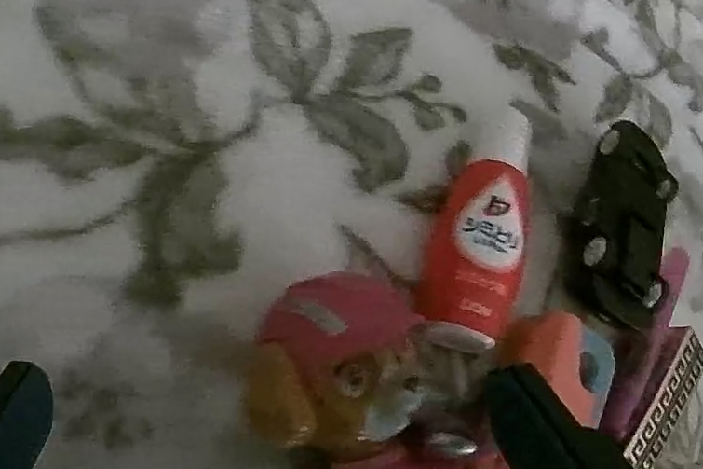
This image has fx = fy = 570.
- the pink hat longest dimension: 1.2 inches
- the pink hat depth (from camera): 4.6 inches
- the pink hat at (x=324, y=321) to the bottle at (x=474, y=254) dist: 2.0 inches
